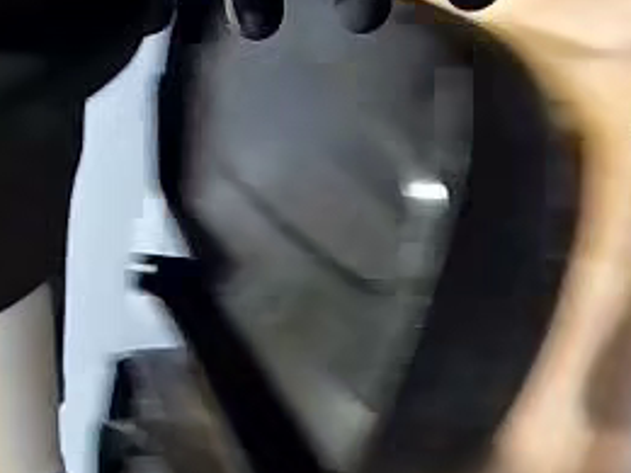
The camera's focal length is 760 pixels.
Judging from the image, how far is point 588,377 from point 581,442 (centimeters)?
1.9cm
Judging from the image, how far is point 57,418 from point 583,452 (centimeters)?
17.6cm
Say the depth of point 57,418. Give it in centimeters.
8.7cm
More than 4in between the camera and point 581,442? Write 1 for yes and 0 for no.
1
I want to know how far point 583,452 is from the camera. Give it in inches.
8.8in
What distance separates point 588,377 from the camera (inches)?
8.7in
